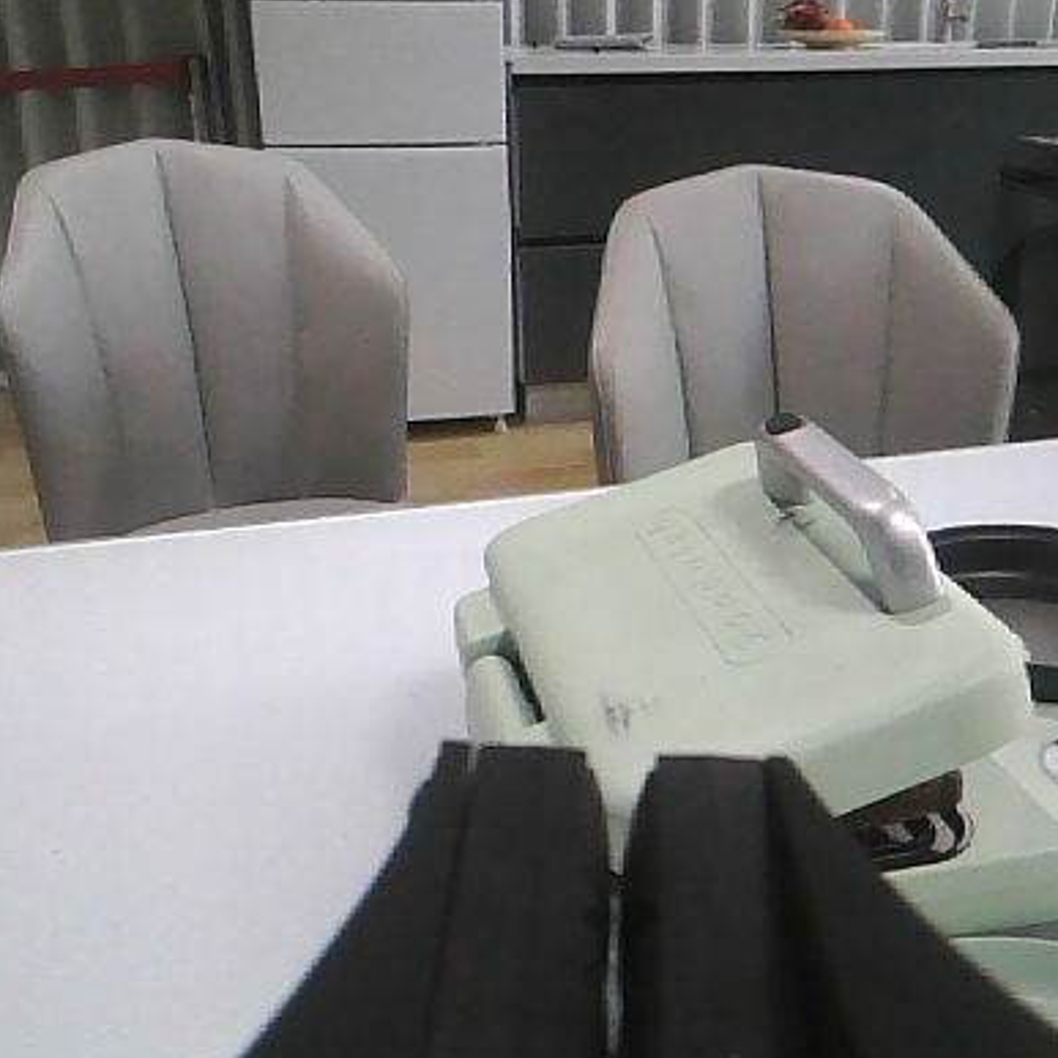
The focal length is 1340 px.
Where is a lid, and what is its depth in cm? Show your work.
Location: (690, 608)
Edge pixels: (529, 732), (933, 565)
Apparent size = sqrt((933 - 529)^2 + (732 - 565)^2) = 437 px
Real size: about 16.8 cm
Depth = focal length * real size / apparent size = 1340 * 16.8 / 437 = 51.5 cm
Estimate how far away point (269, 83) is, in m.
3.142
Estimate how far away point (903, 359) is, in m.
1.507
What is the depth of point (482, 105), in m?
3.239
